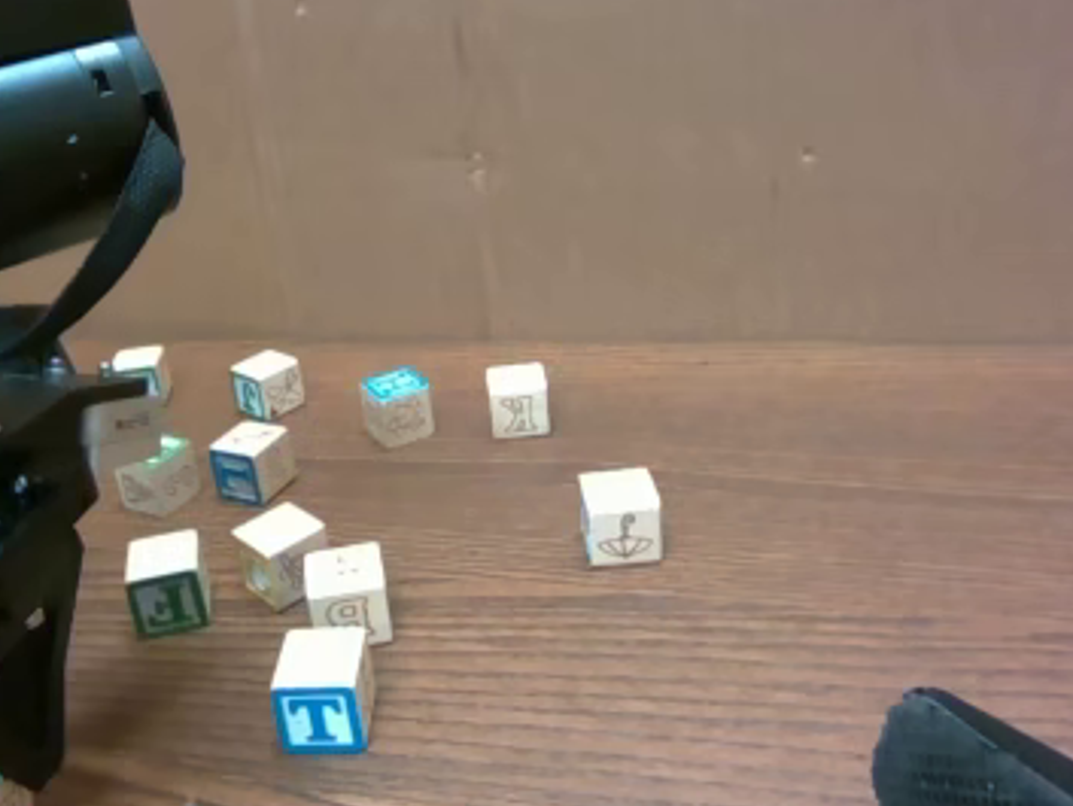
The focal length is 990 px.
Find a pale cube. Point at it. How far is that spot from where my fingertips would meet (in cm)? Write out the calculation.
Where the fingertips would meet: at (405, 736), depth ≈ 9.5 cm
Pale cube: at (615, 494), depth ≈ 41.0 cm
Ahead = object depth − fingertip depth = 41.0 − 9.5 = 31.5 cm
Right of the fingertips ≈ 8.7 cm
Down from the fingertips ≈ 1.5 cm
Total distance = √(ahead² + right² + down²) = √(31.5² + 8.7² + 1.5²) = 32.7 cm
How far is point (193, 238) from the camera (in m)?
0.690
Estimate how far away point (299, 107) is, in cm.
62.0
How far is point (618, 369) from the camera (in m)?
0.585
